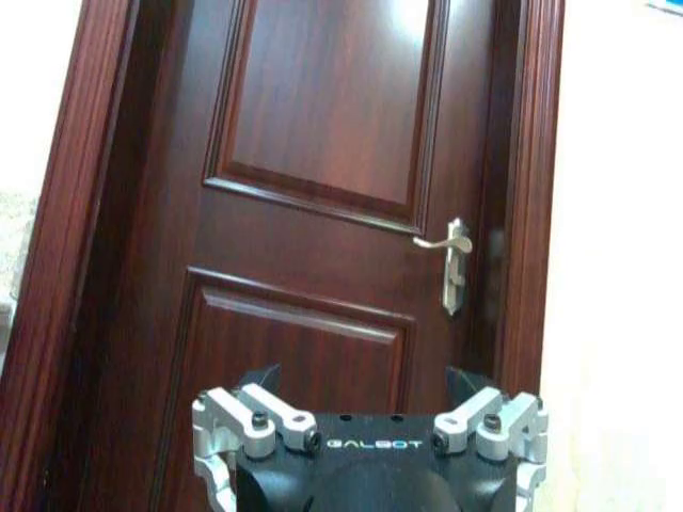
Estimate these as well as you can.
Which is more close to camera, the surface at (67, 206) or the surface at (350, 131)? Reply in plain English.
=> The surface at (67, 206) is in front.
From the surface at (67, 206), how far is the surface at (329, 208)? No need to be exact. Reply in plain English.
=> ~43 cm
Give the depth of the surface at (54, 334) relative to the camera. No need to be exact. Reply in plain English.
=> The surface at (54, 334) sits about 51 cm away.
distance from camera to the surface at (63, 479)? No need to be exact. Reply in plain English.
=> About 55 cm.
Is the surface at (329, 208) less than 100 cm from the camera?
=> yes
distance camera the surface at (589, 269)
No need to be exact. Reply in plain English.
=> About 63 cm.
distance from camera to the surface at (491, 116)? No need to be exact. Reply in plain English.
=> About 73 cm.
